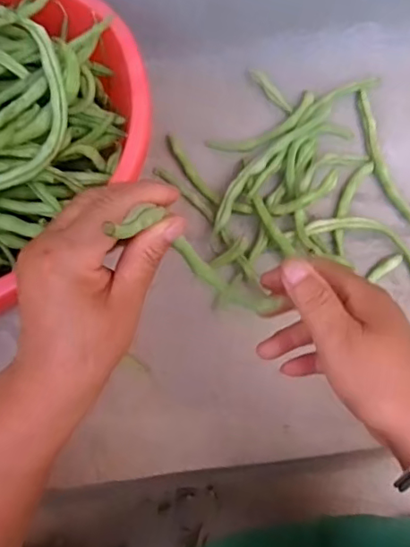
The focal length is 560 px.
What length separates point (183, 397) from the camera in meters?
0.514

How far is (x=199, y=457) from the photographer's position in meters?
0.499

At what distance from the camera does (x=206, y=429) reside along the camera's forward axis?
0.504m

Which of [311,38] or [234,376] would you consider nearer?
[234,376]

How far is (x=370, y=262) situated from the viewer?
1.806 feet

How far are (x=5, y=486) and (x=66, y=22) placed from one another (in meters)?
0.376

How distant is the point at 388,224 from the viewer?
559 millimetres

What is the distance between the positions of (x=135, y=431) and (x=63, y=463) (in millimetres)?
70

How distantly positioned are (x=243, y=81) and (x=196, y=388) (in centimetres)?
34.4

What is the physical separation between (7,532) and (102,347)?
0.111m

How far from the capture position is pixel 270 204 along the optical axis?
0.561 meters

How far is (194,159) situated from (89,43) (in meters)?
0.190

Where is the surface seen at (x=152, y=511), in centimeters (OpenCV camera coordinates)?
(-7.0, 32.1, 74.9)

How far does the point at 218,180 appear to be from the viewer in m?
0.585

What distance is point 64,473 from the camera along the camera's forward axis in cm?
49.8

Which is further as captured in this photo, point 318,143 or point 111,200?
point 318,143

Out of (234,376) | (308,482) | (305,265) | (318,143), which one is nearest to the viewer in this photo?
(305,265)

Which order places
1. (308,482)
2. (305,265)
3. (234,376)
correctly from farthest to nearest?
(308,482)
(234,376)
(305,265)

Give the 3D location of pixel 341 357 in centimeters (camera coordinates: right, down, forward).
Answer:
(7.1, 4.4, 28.8)

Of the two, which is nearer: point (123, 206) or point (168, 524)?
point (123, 206)

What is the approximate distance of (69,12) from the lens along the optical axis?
1.548ft

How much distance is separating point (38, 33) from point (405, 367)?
1.116ft

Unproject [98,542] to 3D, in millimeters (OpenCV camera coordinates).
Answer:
(-142, 358, 738)
